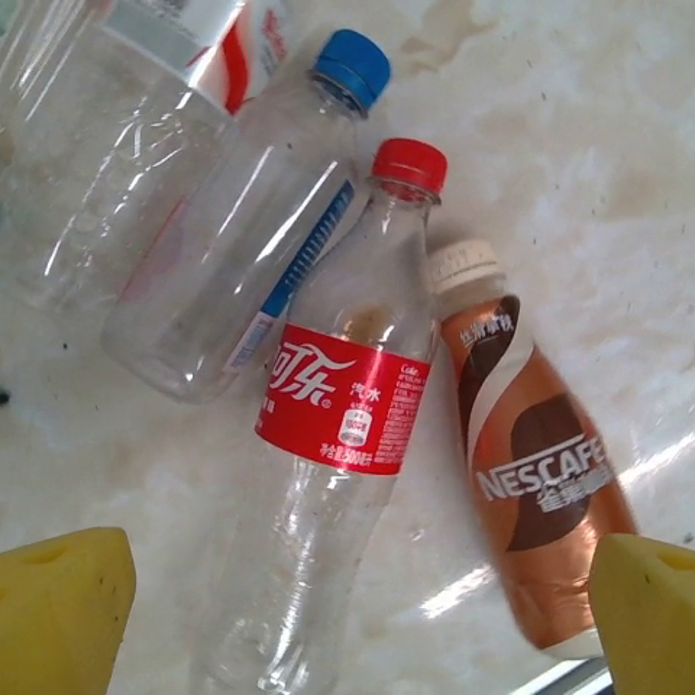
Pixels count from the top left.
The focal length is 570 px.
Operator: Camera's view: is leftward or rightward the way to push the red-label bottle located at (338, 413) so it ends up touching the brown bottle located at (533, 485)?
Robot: Rightward.
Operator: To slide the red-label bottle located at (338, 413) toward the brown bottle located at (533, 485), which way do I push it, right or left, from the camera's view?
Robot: Right.
